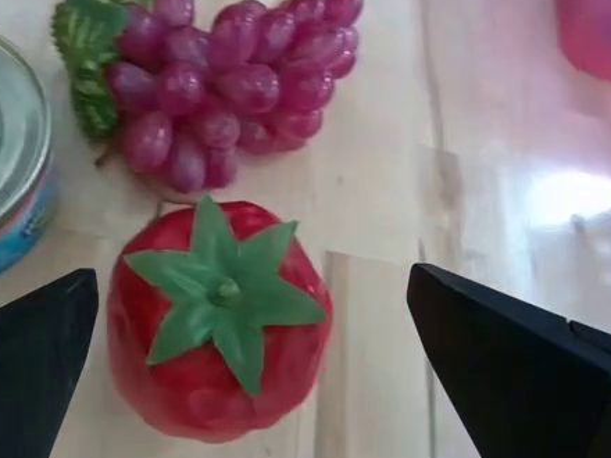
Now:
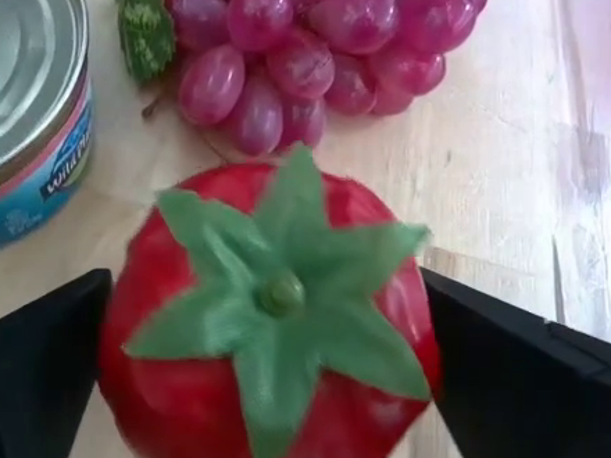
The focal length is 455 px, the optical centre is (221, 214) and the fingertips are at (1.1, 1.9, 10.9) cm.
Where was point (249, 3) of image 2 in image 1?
[171, 83]
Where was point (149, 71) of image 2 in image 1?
[98, 130]
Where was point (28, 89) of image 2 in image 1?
[9, 160]
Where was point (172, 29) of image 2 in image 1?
[115, 101]
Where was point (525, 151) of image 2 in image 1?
[397, 171]
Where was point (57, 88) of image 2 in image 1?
[31, 157]
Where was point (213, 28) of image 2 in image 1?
[146, 99]
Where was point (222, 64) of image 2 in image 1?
[155, 126]
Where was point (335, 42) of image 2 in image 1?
[237, 105]
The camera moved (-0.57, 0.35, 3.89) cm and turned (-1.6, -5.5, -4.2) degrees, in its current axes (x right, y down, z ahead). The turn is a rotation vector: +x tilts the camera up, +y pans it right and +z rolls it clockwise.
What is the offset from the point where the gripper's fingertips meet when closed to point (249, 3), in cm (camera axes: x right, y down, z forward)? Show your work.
Same point in image 1: (171, 83)
Lens distortion: small
Without the rotation = (171, 83) rotated by (1.6, 5.5, 4.2) degrees = (225, 68)
Parallax in y = 68 − 3 = 65 px
Pixels from centre = 68 − 214 = -146 px
Depth = (focal length × move down − pixels from centre × move ahead) ÷ parallax = (455 × 0.35 − (-146) × 3.89) ÷ 65 = (159.25 − (-567.94)) ÷ 65 = 727.19 ÷ 65 = 11.2 cm
Right of the camera = (x − centre x) × depth ÷ focal length = (249 − 221) × 11.2 ÷ 455 = 0.7 cm
Down from the camera = (y − centre y) × depth ÷ focal length = (3 − 214) × 11.2 ÷ 455 = -5.2 cm
Offset = (right, down, depth) − fingertips = (0.7, -5.2, 11.2) − (1.1, 1.9, 10.9) = (-0.4, -7.1, 0.3) cm
If I closed now, would that point be between the fingertips? no
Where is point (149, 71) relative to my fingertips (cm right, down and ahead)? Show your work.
Same point in image 1: (98, 130)
Lens distortion: small
Without the rotation = (98, 130) rotated by (1.6, 5.5, 4.2) degrees = (150, 112)
Parallax in y = 112 − 71 = 41 px
Pixels from centre = 112 − 214 = -102 px
Depth = (focal length × move down − pixels from centre × move ahead) ÷ parallax = (455 × 0.35 − (-102) × 3.89) ÷ 41 = (159.25 − (-396.78)) ÷ 41 = 556.03 ÷ 41 = 13.6 cm
Right of the camera = (x − centre x) × depth ÷ focal length = (149 − 221) × 13.6 ÷ 455 = -2.2 cm
Down from the camera = (y − centre y) × depth ÷ focal length = (71 − 214) × 13.6 ÷ 455 = -4.3 cm
Offset = (right, down, depth) − fingertips = (-2.2, -4.3, 13.6) − (1.1, 1.9, 10.9) = (-3.3, -6.2, 2.7) cm
If I closed now, would that point be between the fingertips? no
